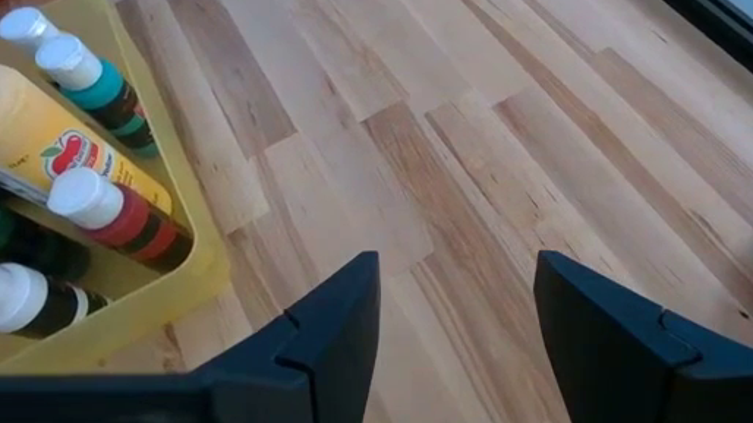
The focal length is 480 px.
If only the larger yellowish bottle @ <15, 135> can be moved, which way, left or right, should it go in the camera image to line up with the gripper?

Right

Rotating the image by a full turn, which half holds the cap @ <85, 198>, right or left?

Left

